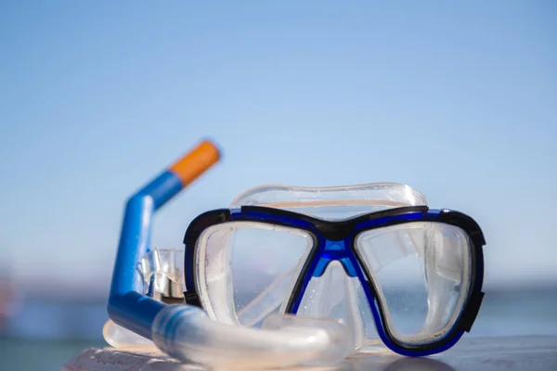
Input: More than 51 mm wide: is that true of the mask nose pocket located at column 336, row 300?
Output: no
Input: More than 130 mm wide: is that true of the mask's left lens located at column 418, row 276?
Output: no
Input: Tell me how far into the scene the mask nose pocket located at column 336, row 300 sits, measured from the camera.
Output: ~484 mm
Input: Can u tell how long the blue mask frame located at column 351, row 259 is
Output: ~166 mm
